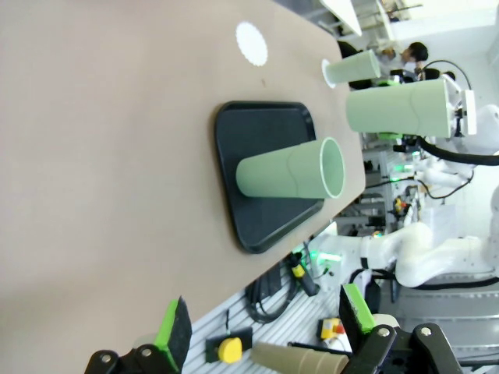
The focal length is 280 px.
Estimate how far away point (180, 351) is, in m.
0.106
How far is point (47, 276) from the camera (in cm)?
23.3
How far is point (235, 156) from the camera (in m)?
0.468
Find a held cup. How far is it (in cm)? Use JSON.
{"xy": [398, 109], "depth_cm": 35.2}
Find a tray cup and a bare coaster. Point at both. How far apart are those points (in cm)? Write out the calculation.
Tray cup: pixel (292, 167), depth ~ 38.5 cm
Bare coaster: pixel (251, 43), depth ~ 52.5 cm
Difference across the image ~ 27.4 cm
Depth difference = 52.5 - 38.5 = 14.0 cm
Distance = sqrt(difference across the image**2 + depth difference**2) = sqrt(27.4**2 + 14.0**2) = 30.8 cm
